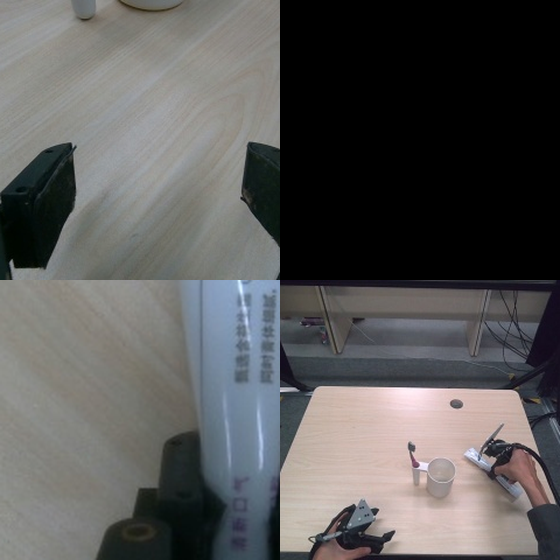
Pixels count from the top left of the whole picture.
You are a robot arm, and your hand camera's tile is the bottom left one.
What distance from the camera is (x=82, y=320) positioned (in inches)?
4.30

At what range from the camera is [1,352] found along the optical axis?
0.372 ft

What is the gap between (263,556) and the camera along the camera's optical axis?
73 millimetres

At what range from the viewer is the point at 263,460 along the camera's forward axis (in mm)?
74

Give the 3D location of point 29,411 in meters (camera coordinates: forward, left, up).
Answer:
(0.115, 0.029, 0.002)

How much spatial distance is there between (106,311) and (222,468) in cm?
5.4

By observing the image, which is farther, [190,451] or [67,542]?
[67,542]

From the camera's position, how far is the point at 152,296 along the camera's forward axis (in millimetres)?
106

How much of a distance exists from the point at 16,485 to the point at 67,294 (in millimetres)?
53

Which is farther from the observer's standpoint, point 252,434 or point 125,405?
point 125,405

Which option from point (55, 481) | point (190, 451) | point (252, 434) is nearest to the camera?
point (252, 434)

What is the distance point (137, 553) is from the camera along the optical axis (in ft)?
0.208

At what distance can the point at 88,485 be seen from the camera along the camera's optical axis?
11.5cm

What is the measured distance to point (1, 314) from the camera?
0.367ft

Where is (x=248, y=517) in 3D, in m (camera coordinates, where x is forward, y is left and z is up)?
(0.074, -0.020, -0.018)

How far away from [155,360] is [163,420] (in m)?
0.016

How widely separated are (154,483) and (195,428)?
1.9cm

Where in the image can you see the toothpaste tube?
[248,332]
